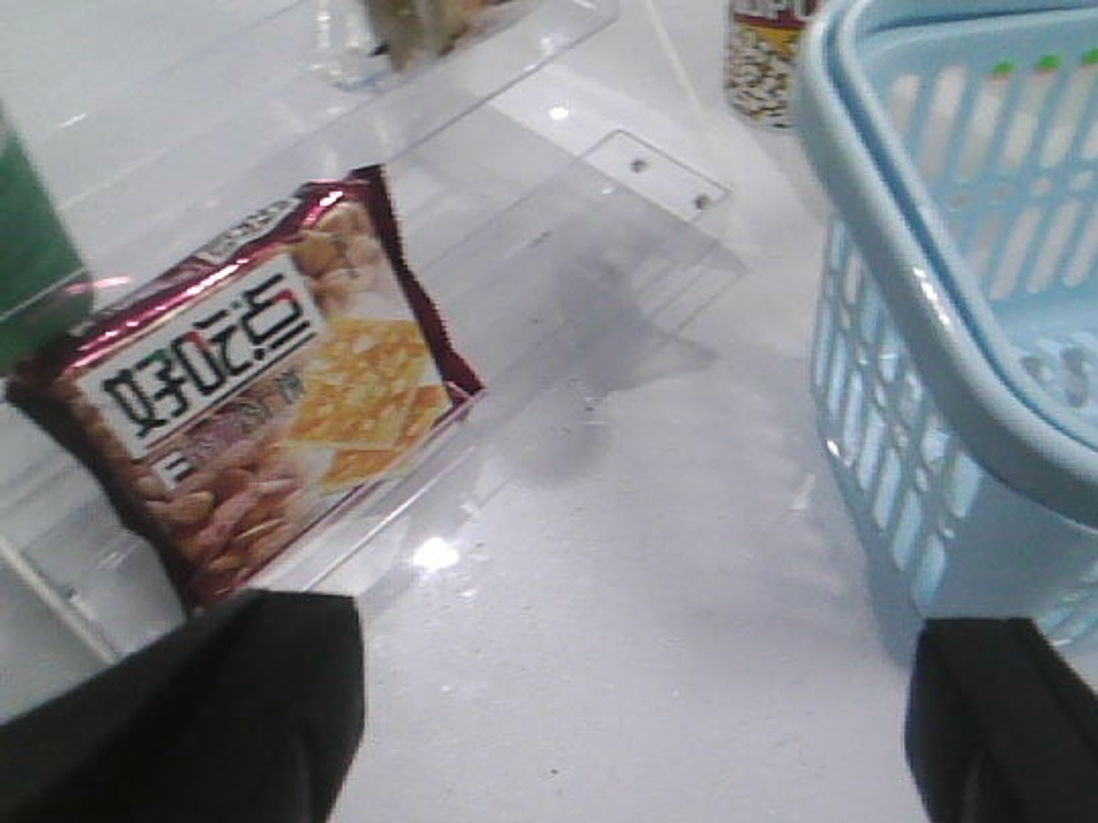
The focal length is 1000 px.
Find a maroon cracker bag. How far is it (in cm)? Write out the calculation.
Pixel: (255, 390)
Endpoints: (106, 491), (423, 287)
Size in the image = √((423 - 106)² + (491 - 287)²) = 377 px
True size ≈ 13.8 cm
Depth = focal length × true size / size in the image = 1000 × 13.8 / 377 = 36.6 cm
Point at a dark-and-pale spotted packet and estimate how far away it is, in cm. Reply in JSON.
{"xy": [773, 58], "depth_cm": 55.5}
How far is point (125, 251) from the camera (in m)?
0.52
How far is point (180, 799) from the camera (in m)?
0.08
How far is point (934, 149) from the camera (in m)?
0.41
